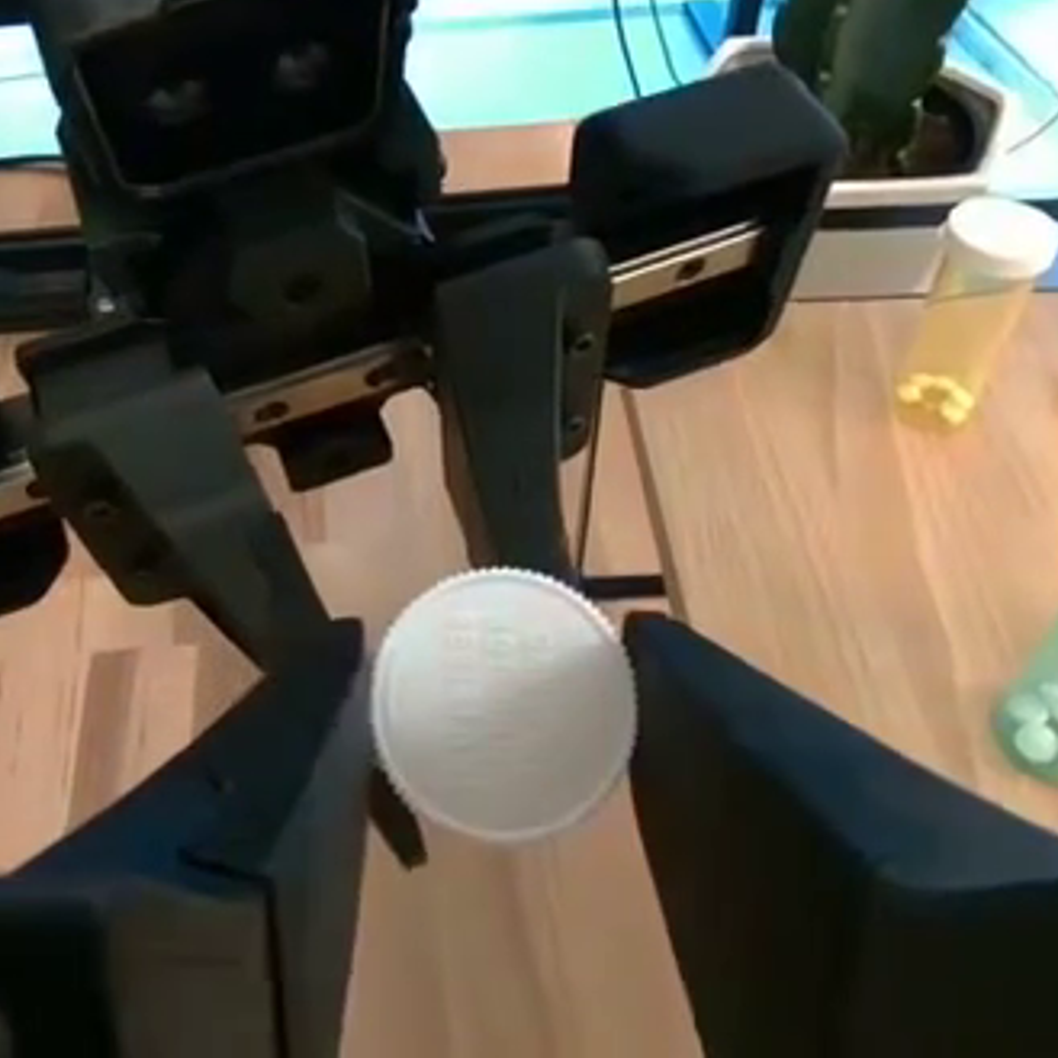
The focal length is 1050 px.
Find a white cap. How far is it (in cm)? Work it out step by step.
Location: (503, 683)
Endpoints: (503, 570), (503, 840)
Apparent span = 840 - 570 = 270 px
Physical span ≈ 2.5 cm
Depth = focal length · physical span / apparent span = 1050 · 2.5 / 270 = 9.7 cm
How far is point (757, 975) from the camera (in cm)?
7.3
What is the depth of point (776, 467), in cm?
29.0
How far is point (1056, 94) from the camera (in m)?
2.392
